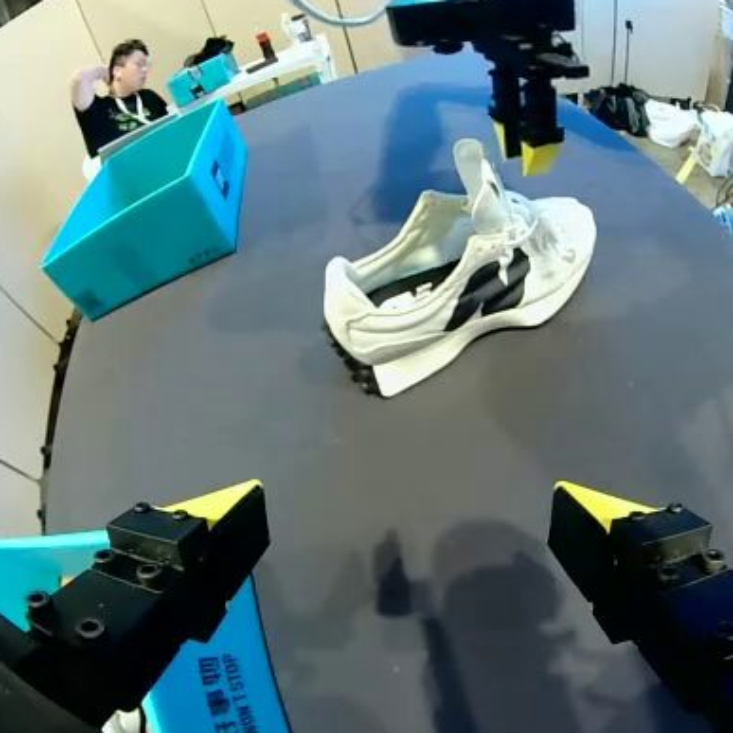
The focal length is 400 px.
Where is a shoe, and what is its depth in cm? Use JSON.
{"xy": [461, 281], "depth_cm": 30.1}
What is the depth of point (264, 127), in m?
0.80
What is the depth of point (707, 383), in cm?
29.7
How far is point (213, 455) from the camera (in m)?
0.34
